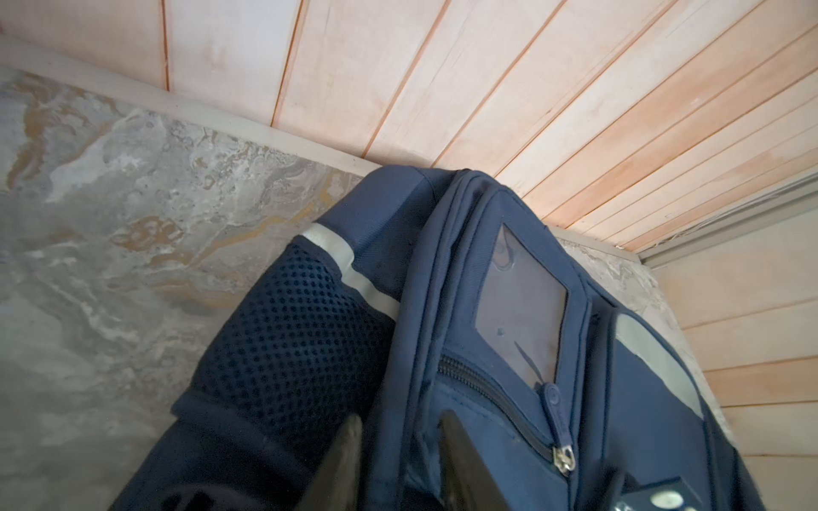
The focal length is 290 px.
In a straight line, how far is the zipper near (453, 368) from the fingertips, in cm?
4.3cm
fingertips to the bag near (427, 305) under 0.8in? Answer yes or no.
No
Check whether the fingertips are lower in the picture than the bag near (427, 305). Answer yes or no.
Yes
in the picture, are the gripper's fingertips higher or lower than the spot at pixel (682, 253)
Lower
